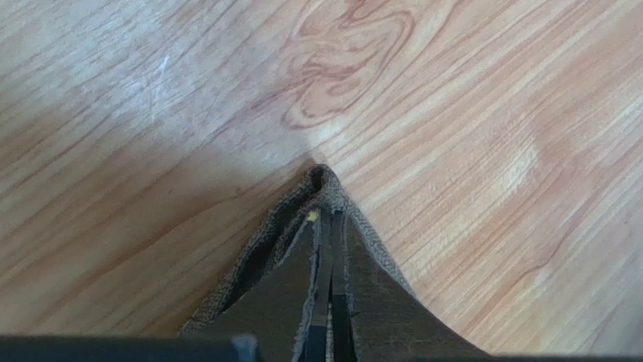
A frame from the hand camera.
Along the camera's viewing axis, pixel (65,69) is 0.117m out.
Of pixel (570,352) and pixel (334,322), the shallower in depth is pixel (334,322).
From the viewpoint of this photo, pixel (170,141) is 0.133m away.
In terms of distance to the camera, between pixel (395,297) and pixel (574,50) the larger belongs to pixel (574,50).
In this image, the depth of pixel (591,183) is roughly 0.234m.
